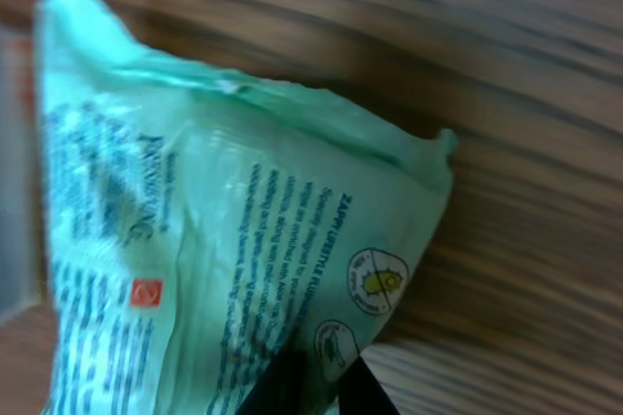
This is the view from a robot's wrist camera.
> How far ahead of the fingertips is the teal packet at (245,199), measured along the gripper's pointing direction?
Ignoring sideways offset, the teal packet at (245,199) is ahead of the fingertips along the tool axis by 11 mm.
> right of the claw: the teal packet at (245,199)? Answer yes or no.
no
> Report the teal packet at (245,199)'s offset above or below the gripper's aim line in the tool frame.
In the gripper's frame, the vertical correction needed to align with the teal packet at (245,199) is 38 mm up.
